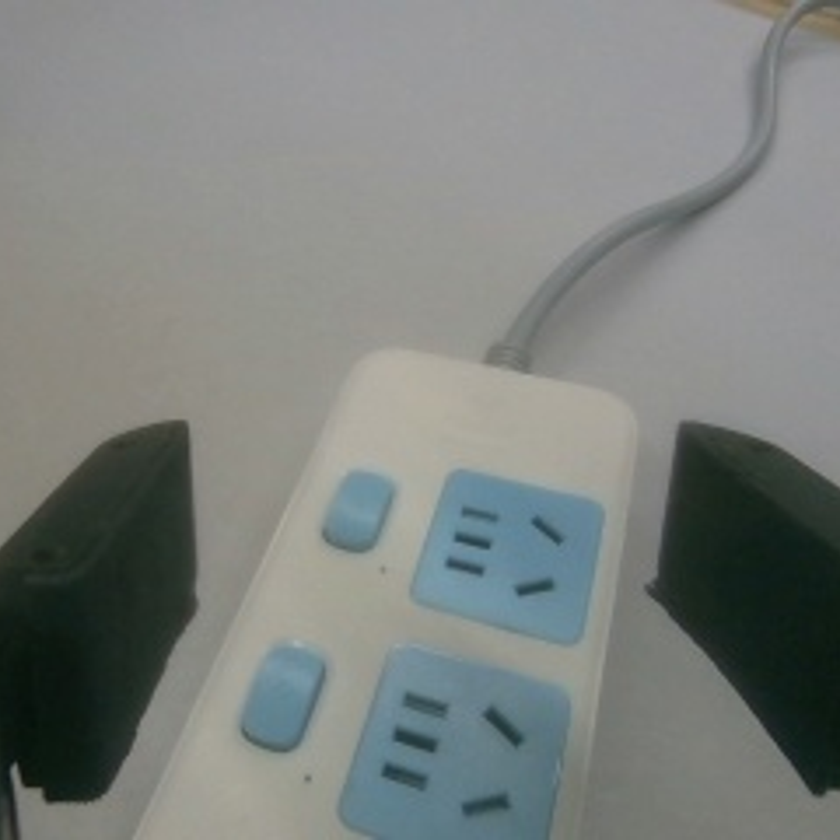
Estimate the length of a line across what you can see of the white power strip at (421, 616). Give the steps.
Actual span ≈ 7.0 cm
Opposite edges: (248, 591), (605, 644)
Span in the image = √((605 - 248)² + (644 - 591)²) = 361 px
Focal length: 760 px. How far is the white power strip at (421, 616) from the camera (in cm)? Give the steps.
Distance = focal length · actual span / span in the image = 760 · 7.0 / 361 = 14.7 cm
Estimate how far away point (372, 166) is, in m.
0.29
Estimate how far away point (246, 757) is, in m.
0.13
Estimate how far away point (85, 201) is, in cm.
28.2
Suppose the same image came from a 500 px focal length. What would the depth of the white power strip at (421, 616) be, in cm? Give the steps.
Distance = focal length · actual span / span in the image = 500 · 7.0 / 361 = 9.7 cm
